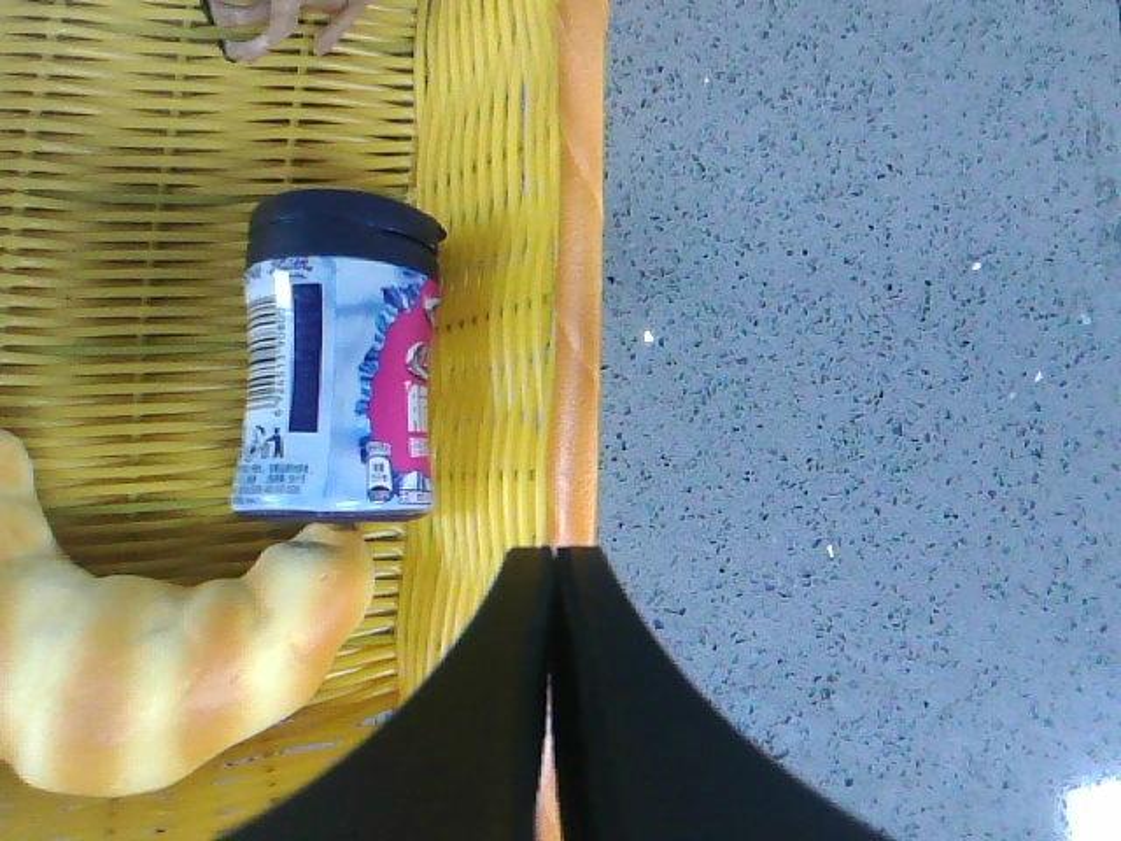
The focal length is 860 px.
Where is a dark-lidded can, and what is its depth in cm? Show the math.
Pixel: (340, 267)
Opposite edges: (332, 518), (346, 189)
Span in the image = √((346 - 332)² + (518 - 189)²) = 329 px
Real span ≈ 7.9 cm
Distance from the camera = focal length × real span / span in the image = 860 × 7.9 / 329 = 20.7 cm
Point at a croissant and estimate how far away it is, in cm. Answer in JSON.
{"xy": [133, 675], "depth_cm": 19.3}
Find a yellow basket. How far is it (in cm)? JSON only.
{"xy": [452, 106], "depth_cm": 24.8}
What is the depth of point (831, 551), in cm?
28.6
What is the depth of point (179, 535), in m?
0.232
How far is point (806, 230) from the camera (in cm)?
29.5
